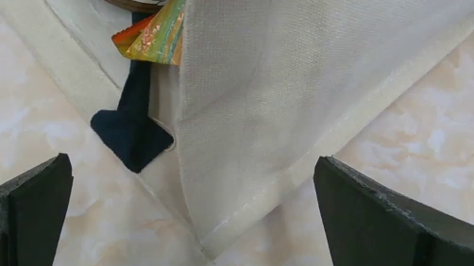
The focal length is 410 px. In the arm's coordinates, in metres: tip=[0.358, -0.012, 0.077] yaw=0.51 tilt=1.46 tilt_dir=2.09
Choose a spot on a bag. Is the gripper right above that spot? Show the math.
Bag: at (193, 165)
Spot straight below the gripper: (193, 167)
Offset right in the image ~ 0.000 m
Offset up in the image ~ -0.002 m
Image right, in the arm's axes = (cos(yaw), sin(yaw)) = (cos(0.51), sin(0.51)) = (0.873, 0.488)
Image up, in the arm's axes = (-sin(yaw), cos(yaw)) = (-0.488, 0.873)
Move = offset right * image right + offset up * image up = 0.000 * (0.873, 0.488) + (-0.002) * (-0.488, 0.873) = (0.001, -0.002) m
New position = tip + move = (0.358, -0.012) + (0.001, -0.002) = (0.359, -0.014) m
Length of the move = sqrt(0.001**2 + (-0.002)**2) = 0.002 m
Lined up (within 0.02 m)? 0.002 < 0.02, so yes
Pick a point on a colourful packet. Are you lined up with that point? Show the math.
Colourful packet: at (158, 33)
Spot straight below the gripper: (193, 167)
Offset right in the image ~ -0.021 m
Offset up in the image ~ 0.082 m
Image right, in the arm's axes = (cos(yaw), sin(yaw)) = (cos(0.51), sin(0.51)) = (0.873, 0.488)
Image up, in the arm's axes = (-sin(yaw), cos(yaw)) = (-0.488, 0.873)
Move = offset right * image right + offset up * image up = -0.021 * (0.873, 0.488) + 0.082 * (-0.488, 0.873) = (-0.058, 0.061) m
New position = tip + move = (0.358, -0.012) + (-0.058, 0.061) = (0.300, 0.049) m
Length of the move = sqrt((-0.058)**2 + 0.061**2) = 0.084 m
Lined up (within 0.02 m)? 0.084 >= 0.02, so no
